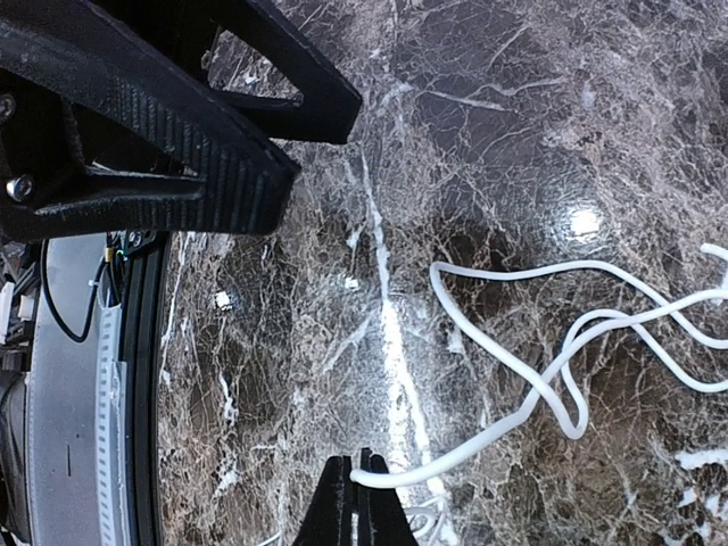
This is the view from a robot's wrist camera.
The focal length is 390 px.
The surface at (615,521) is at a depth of 3.7 inches.
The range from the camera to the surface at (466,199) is 6.3 inches.
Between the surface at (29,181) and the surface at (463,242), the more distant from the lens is the surface at (463,242).
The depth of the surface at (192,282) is 10.1 inches.
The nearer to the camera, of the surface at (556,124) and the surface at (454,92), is the surface at (556,124).
